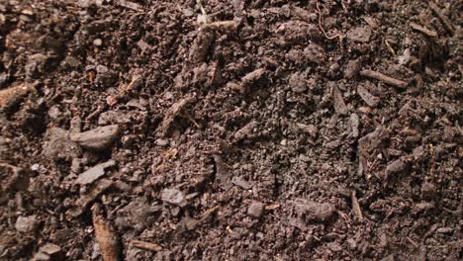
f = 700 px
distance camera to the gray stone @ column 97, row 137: 12 inches
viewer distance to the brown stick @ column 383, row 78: 13 inches
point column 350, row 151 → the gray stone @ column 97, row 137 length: 5 inches
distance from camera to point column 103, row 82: 12 inches
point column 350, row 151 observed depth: 13 inches
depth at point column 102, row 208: 12 inches
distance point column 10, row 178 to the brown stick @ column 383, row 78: 7 inches
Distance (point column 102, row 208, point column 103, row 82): 2 inches
